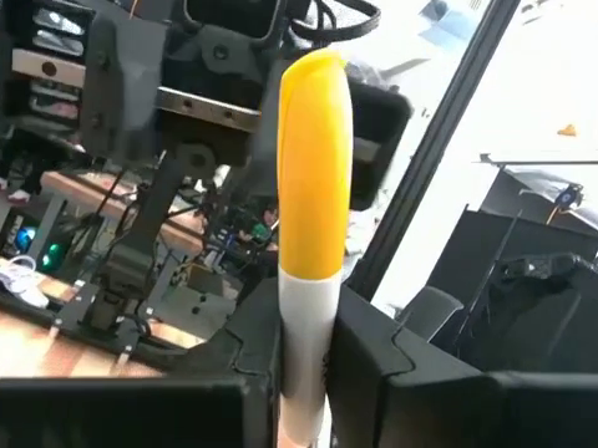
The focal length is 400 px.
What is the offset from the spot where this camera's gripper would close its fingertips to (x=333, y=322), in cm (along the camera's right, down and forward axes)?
(0.6, 0.0, -2.7)

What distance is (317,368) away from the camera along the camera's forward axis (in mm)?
85

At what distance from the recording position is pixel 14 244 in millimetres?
2175

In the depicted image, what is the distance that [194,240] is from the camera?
196.0 cm

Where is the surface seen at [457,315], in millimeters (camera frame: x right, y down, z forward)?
(780, 454, 2060)

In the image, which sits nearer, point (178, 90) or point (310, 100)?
point (310, 100)

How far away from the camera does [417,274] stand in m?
3.54

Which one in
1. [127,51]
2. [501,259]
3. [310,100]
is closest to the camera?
[310,100]

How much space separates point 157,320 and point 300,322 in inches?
30.56

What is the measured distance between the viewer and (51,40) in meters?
0.16

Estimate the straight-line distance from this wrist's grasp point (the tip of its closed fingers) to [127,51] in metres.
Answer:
0.12

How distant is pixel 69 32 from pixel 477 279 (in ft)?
8.82

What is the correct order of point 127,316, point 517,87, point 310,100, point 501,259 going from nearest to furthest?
point 310,100 → point 127,316 → point 501,259 → point 517,87

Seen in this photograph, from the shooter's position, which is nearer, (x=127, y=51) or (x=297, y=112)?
(x=297, y=112)

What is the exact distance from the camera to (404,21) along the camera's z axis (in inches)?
113.06

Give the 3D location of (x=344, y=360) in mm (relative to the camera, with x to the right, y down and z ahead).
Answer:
(9, 26, 78)

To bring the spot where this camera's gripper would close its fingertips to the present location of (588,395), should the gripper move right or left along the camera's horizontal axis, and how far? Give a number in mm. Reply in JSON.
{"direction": "right", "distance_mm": 25}

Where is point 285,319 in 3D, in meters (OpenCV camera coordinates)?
(-0.003, 0.019, 0.081)

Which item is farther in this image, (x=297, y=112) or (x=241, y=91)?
(x=241, y=91)

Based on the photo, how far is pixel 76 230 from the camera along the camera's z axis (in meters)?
2.36

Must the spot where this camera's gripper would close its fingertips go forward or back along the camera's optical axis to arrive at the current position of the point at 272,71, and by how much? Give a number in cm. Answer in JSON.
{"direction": "forward", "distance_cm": 6.9}

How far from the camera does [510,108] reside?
3.00m

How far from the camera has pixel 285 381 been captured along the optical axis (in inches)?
3.38

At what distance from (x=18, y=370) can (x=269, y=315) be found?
52.1 cm

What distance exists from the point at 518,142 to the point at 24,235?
3.40m

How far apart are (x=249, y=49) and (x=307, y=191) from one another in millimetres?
133

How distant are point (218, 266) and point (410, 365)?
3.59m
